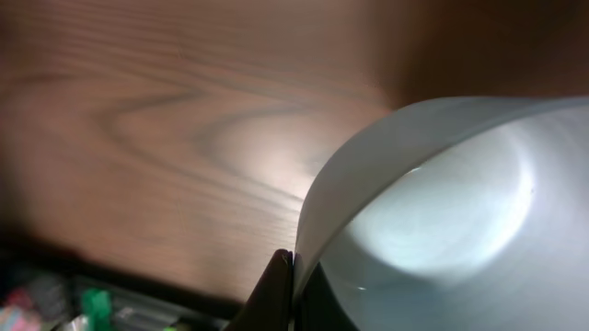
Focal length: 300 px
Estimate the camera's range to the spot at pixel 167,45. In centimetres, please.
22.2 centimetres

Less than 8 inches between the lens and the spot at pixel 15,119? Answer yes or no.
no

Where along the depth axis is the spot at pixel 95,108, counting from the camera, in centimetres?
25.4 centimetres

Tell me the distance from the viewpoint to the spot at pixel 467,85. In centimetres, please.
18.7 centimetres

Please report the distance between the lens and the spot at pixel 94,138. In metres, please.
0.265 metres

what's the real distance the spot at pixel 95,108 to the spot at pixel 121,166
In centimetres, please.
5.5 centimetres

